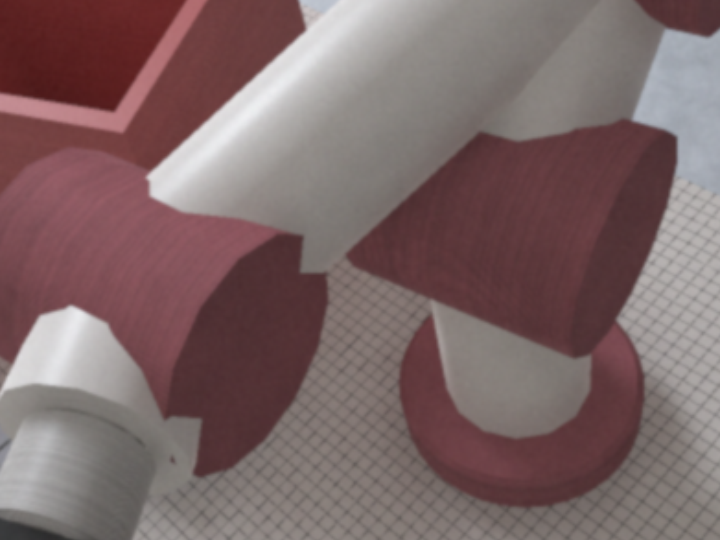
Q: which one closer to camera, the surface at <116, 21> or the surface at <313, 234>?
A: In this photo, of the surface at <116, 21> and the surface at <313, 234>, the one closer to the camera is the surface at <313, 234>.
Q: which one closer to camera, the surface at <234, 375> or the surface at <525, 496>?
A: In this photo, of the surface at <234, 375> and the surface at <525, 496>, the one closer to the camera is the surface at <234, 375>.
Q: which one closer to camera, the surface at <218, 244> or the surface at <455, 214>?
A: In this photo, of the surface at <218, 244> and the surface at <455, 214>, the one closer to the camera is the surface at <218, 244>.
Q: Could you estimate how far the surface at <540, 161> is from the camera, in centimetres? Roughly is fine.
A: By my estimate, the surface at <540, 161> is 43 cm from the camera.
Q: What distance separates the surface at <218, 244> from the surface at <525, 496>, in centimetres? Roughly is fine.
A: Straight-line distance, the surface at <218, 244> to the surface at <525, 496>: 29 cm.
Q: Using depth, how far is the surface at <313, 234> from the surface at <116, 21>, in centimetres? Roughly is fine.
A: Measured in 3D, the distance from the surface at <313, 234> to the surface at <116, 21> is 43 cm.
